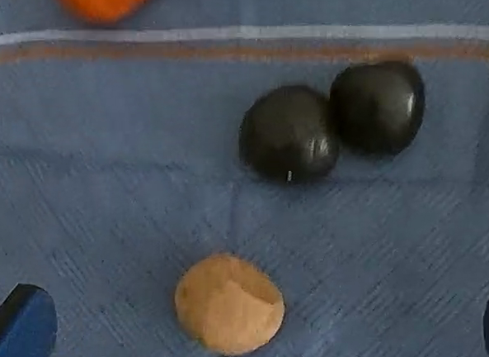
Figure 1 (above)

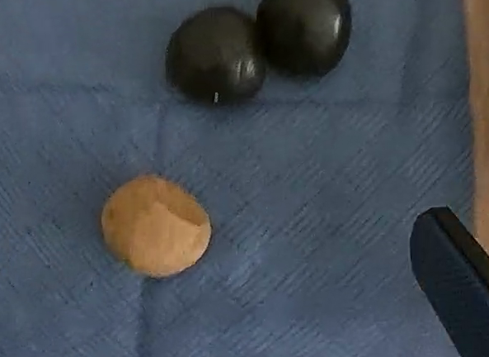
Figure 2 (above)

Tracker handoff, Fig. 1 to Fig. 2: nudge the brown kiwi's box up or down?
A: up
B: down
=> A: up
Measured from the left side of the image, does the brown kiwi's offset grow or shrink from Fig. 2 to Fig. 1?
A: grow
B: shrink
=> A: grow
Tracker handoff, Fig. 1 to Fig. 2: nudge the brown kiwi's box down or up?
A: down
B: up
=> B: up
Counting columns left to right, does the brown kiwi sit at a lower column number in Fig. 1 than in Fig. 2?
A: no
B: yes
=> A: no
